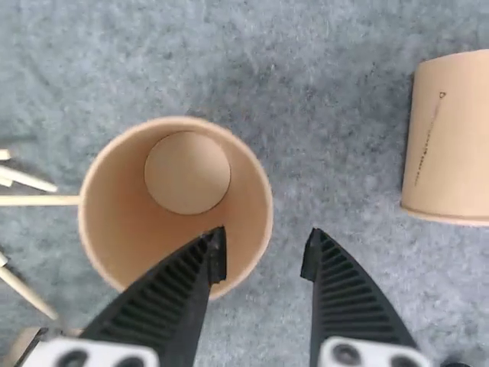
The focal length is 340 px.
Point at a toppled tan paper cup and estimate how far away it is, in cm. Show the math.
Pixel: (445, 183)
Edges: (445, 56), (445, 221)
Span in the image = 221 - 56 = 165 px
True span ≈ 8.9 cm
Distance = focal length × true span / span in the image = 340 × 8.9 / 165 = 18.3 cm
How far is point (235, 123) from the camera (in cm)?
21.9
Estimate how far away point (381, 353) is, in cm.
7.4
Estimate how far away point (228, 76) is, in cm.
21.3
